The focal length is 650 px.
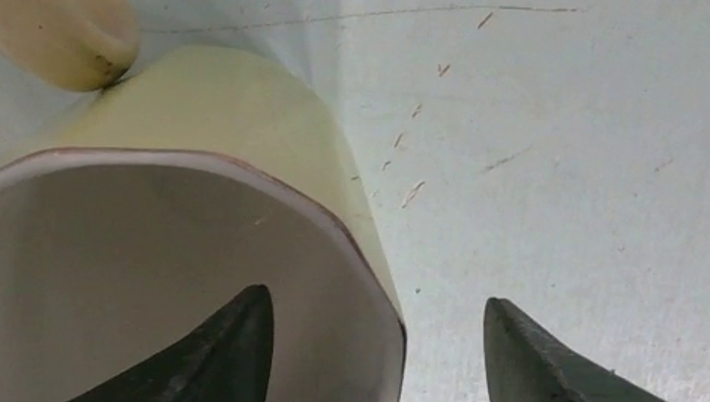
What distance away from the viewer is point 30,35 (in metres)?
0.12

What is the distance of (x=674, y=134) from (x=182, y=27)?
164mm

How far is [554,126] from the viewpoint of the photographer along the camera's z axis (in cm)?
21.3

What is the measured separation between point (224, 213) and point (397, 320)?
0.380ft

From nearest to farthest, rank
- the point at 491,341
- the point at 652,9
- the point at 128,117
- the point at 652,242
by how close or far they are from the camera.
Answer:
the point at 128,117 < the point at 491,341 < the point at 652,9 < the point at 652,242

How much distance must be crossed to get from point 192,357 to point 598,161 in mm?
165

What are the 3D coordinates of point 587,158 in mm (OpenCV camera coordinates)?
(80, -15, 219)

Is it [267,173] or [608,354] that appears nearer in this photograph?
[267,173]

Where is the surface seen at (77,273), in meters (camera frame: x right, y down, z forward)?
(-0.066, 0.018, 0.156)

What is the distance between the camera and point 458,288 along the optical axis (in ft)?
0.78

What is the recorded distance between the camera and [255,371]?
128 mm

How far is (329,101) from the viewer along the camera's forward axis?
0.21 meters

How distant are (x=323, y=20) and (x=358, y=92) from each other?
0.02 m

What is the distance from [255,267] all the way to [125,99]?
0.280 feet

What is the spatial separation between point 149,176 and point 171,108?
3.37 inches

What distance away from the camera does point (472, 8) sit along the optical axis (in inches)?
7.76

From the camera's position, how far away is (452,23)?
199 millimetres

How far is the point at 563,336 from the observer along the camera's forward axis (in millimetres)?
249

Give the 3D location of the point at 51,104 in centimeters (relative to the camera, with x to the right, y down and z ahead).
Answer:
(-9.2, -2.9, 20.2)

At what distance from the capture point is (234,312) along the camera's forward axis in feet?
0.42

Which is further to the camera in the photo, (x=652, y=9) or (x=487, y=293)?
(x=487, y=293)

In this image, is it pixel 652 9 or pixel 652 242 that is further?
pixel 652 242

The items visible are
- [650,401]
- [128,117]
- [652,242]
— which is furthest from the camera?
[652,242]
